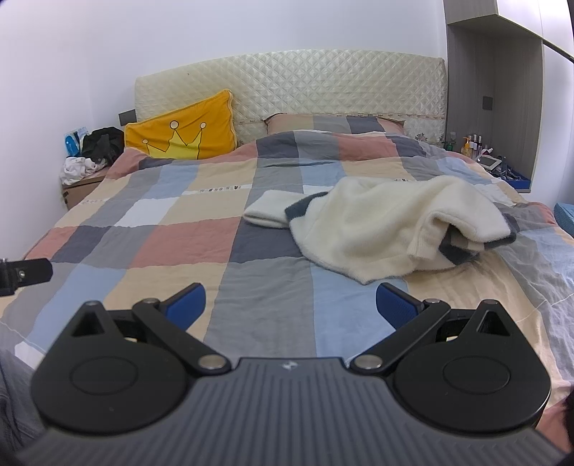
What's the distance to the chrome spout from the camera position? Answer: I can't answer that: there isn't a chrome spout in the photo.
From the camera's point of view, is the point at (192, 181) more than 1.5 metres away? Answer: no
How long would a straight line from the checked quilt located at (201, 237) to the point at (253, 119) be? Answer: The distance separating the checked quilt located at (201, 237) and the point at (253, 119) is roughly 0.890 metres.
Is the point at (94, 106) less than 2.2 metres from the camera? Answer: yes
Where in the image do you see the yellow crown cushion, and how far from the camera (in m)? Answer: (182, 136), 1.163 metres
